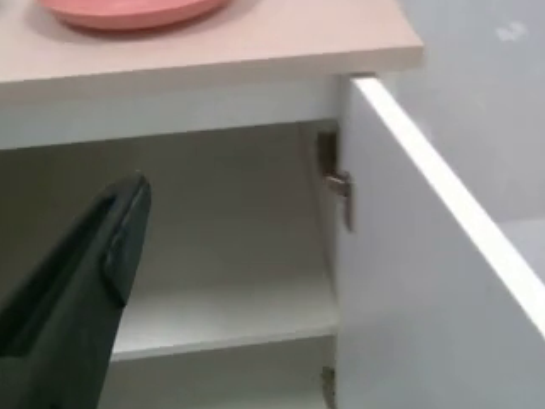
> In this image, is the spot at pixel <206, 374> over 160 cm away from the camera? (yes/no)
No
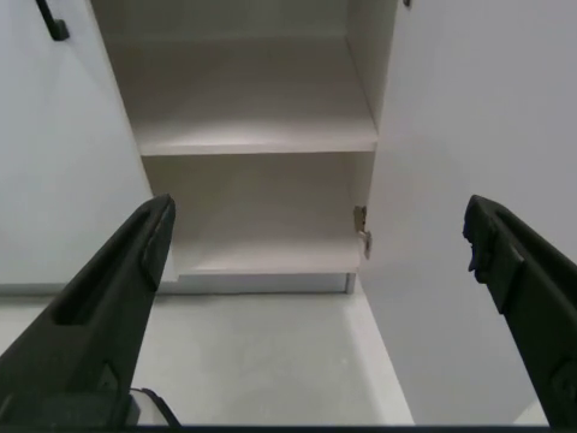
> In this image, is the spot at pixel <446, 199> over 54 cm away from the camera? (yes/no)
No
